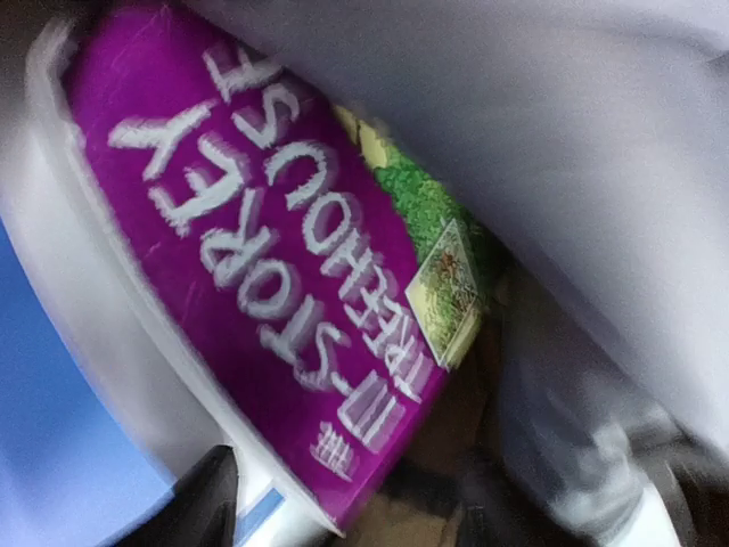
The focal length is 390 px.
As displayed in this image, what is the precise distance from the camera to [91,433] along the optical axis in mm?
115

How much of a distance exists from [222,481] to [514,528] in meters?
0.066

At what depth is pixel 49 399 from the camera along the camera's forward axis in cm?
10.3

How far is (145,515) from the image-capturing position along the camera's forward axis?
126mm

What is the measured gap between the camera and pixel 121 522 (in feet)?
0.384

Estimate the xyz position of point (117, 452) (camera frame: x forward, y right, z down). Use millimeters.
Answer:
(121, -93, 74)

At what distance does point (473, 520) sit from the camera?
0.265 feet

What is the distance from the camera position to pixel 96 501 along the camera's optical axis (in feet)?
0.364

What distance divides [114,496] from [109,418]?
3.5 cm

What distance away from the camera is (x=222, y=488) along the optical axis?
0.079 m

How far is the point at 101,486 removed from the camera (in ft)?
0.375

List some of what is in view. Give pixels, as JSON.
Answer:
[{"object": "purple-covered book", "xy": [262, 262]}]

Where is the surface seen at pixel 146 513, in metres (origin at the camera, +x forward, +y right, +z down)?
(0.126, -0.089, 0.105)
